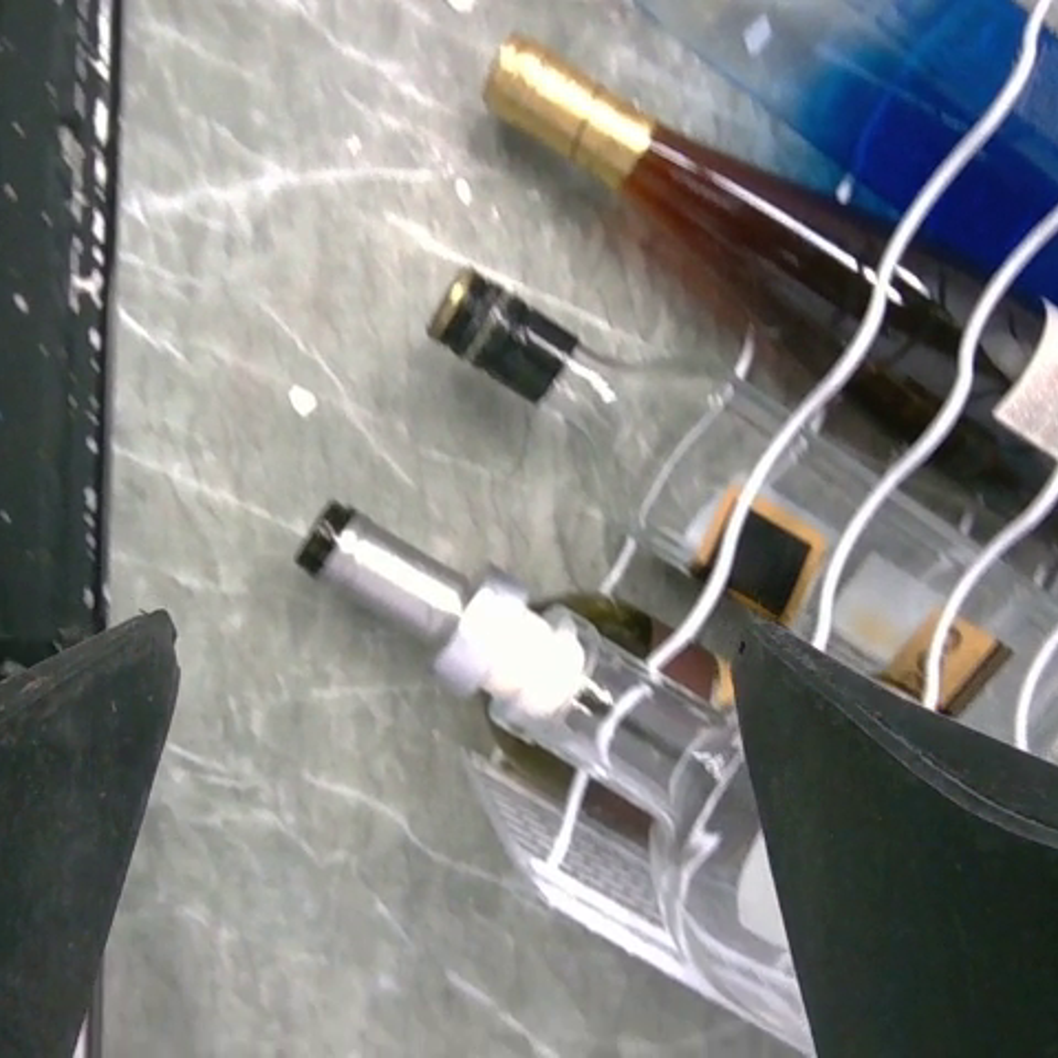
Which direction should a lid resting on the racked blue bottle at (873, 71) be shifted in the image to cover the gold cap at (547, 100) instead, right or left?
left
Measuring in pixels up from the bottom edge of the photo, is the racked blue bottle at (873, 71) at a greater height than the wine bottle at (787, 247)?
yes
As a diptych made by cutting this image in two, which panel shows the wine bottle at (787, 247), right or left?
right
